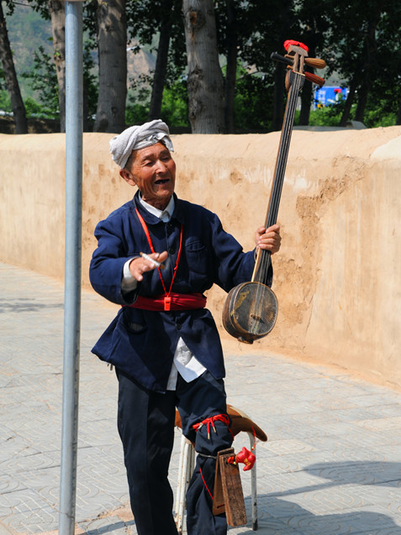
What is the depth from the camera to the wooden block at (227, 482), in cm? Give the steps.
Edge pixels: (222, 450), (233, 527)
Physical size across the view ≈ 29.3 cm
Apparent size = √((233 - 222)² + (527 - 450)²) = 78 px
Focal length ≈ 870 px
Distance from the camera = focal length · physical size / apparent size = 870 · 29.3 / 78 = 326.8 cm
